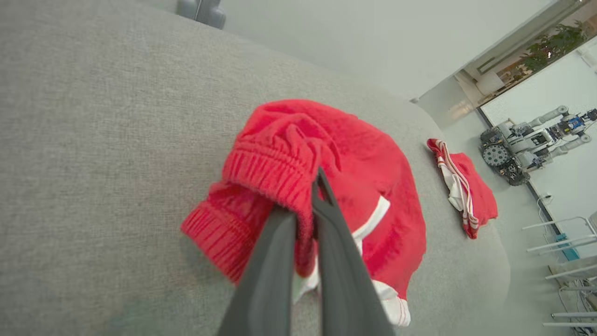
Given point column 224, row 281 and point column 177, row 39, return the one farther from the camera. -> Point column 177, row 39.
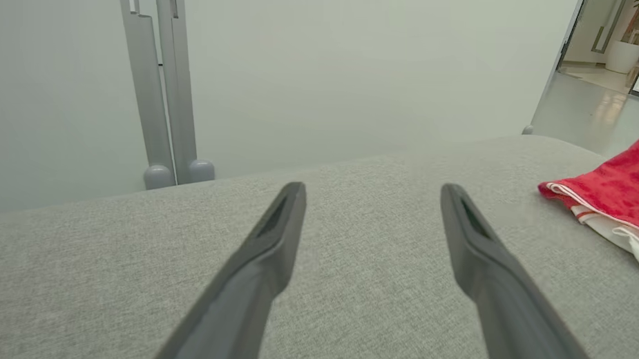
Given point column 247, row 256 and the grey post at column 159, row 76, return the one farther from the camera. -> The grey post at column 159, row 76.
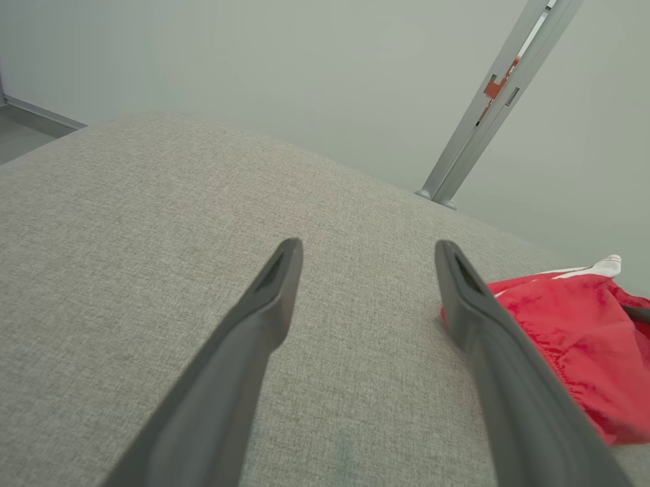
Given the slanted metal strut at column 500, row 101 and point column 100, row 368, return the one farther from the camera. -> The slanted metal strut at column 500, row 101.
